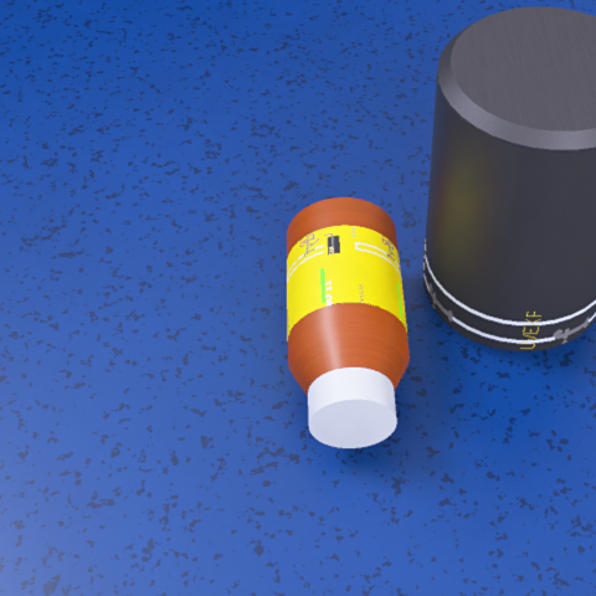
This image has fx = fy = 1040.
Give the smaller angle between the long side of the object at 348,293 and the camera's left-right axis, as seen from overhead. 89 deg.
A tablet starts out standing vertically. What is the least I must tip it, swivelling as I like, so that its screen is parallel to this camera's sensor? 50 deg.
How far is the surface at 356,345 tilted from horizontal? 28 deg.
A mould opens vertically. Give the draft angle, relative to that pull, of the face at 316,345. 46 deg.
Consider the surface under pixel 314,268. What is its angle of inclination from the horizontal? 30 deg.
